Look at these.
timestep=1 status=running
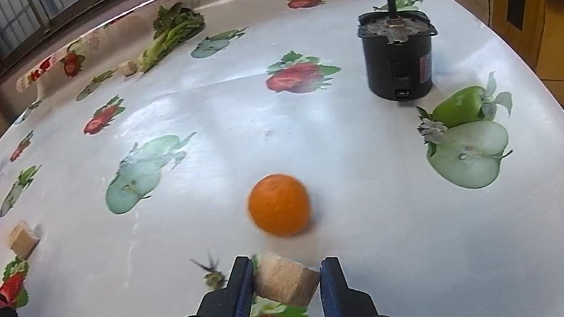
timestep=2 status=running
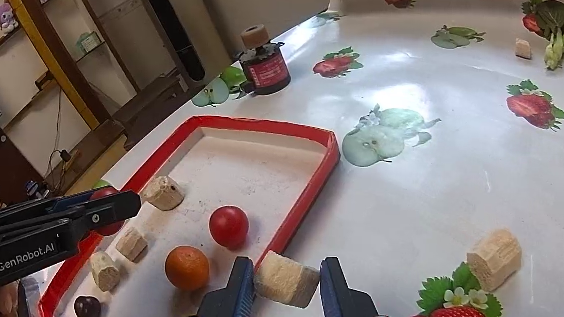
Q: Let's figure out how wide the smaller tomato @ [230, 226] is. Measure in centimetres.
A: 3.3
